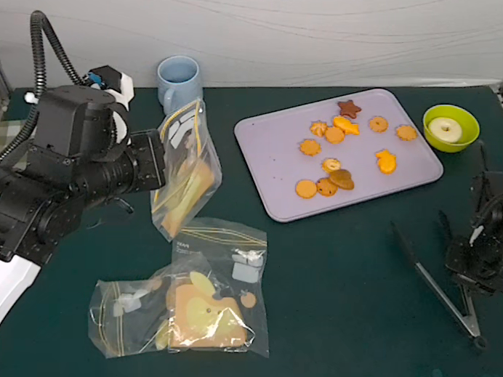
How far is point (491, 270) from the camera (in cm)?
81.3
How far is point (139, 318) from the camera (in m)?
0.832
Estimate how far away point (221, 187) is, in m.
0.876
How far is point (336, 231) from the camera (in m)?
1.002
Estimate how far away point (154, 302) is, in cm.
85.5
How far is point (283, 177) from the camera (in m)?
1.076
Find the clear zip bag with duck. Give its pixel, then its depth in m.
(185, 306), 0.861 m
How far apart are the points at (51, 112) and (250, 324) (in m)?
0.541
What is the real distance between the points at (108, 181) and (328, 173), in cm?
62.6
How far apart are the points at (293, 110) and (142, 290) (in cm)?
48.8
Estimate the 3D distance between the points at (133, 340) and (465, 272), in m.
0.532
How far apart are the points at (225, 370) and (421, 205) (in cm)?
47.8
